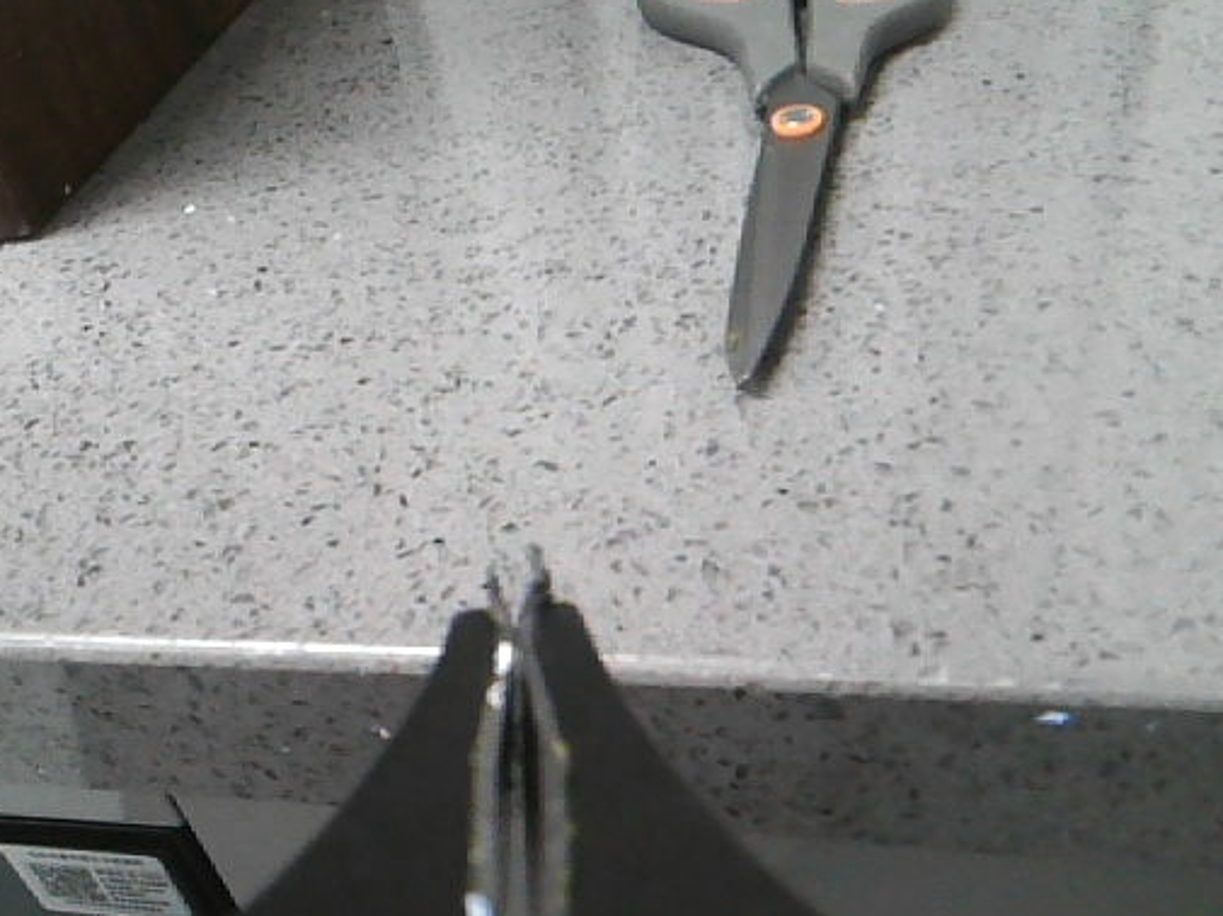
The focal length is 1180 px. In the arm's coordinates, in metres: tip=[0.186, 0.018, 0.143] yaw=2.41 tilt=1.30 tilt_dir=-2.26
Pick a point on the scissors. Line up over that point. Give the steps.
Scissors: pixel (805, 20)
Where the gripper would land: (577, 898)
Offset right in the picture ≈ 0.076 m
Offset up in the picture ≈ 0.224 m
Picture right, in the arm's axes = (cos(yaw), sin(yaw)) = (cos(2.41), sin(2.41)) = (-0.744, 0.668)
Picture up, in the arm's axes = (-sin(yaw), cos(yaw)) = (-0.668, -0.744)
Move = offset right × picture right + offset up × picture up = 0.076 × (-0.744, 0.668) + 0.224 × (-0.668, -0.744) = (-0.206, -0.116) m
New position = tip + move = (0.186, 0.018) + (-0.206, -0.116) = (-0.020, -0.098) m
Length of the move = √((-0.206)² + (-0.116)²) = 0.236 m
Lined up to begin with (within 0.02 m)? 0.236 ≥ 0.02, so no
